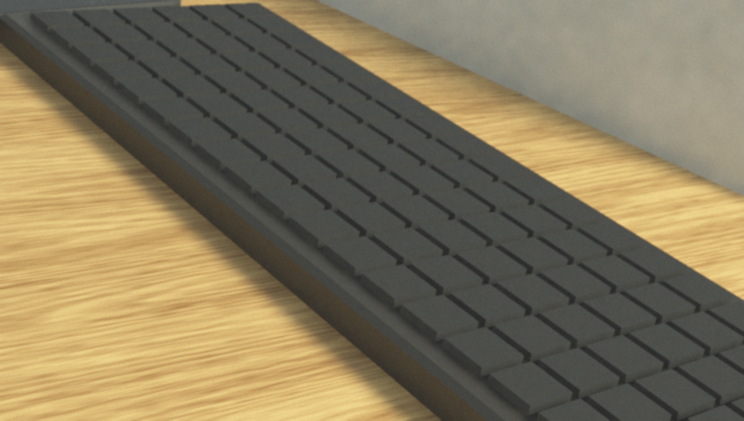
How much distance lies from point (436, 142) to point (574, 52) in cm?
12.6

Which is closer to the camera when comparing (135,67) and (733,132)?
(135,67)

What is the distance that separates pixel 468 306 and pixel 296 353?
52 millimetres

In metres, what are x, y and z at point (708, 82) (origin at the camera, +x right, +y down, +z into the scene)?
(0.141, -0.054, 0.547)

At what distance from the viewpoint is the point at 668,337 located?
38.6 cm

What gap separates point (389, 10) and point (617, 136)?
14.2 centimetres

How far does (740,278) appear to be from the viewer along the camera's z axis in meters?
0.47

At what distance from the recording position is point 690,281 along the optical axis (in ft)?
1.39

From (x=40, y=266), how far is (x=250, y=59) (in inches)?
6.82

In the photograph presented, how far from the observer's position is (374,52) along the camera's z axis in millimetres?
628

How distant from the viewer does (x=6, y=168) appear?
443 mm

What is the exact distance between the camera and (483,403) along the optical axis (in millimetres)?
341

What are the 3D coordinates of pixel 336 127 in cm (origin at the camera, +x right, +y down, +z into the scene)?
(-1.3, -3.1, 48.6)

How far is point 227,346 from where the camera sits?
36.9 centimetres

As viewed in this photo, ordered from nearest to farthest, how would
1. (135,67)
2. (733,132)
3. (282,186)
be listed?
(282,186) < (135,67) < (733,132)

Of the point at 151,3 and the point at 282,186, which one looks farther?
the point at 151,3

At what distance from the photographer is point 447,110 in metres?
0.57

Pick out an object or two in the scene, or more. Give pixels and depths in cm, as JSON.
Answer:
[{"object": "keyboard", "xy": [397, 219], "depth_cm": 42.4}]
